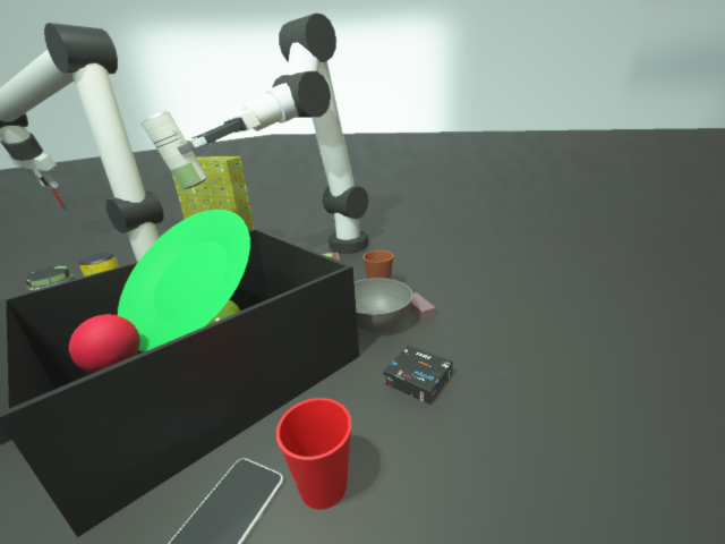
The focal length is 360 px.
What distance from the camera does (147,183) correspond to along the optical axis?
2.35 metres

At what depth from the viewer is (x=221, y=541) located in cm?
35.3

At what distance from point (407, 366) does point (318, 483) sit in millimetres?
228

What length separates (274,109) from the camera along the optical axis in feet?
2.43

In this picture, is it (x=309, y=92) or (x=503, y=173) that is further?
(x=503, y=173)

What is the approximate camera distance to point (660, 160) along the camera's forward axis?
2070 millimetres

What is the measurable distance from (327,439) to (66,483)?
258 millimetres

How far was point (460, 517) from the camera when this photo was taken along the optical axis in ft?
1.21

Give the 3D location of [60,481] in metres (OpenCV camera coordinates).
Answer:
(-0.292, 0.202, 0.346)

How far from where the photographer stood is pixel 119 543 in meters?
0.36

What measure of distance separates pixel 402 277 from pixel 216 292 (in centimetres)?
49.5

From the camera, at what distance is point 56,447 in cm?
33.5

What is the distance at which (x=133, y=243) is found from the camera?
845 mm

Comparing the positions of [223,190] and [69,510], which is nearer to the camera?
[69,510]

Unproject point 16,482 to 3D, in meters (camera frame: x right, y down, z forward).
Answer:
(-0.420, 0.255, 0.433)

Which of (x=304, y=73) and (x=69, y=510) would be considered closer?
(x=69, y=510)

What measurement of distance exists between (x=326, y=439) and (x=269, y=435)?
104 mm
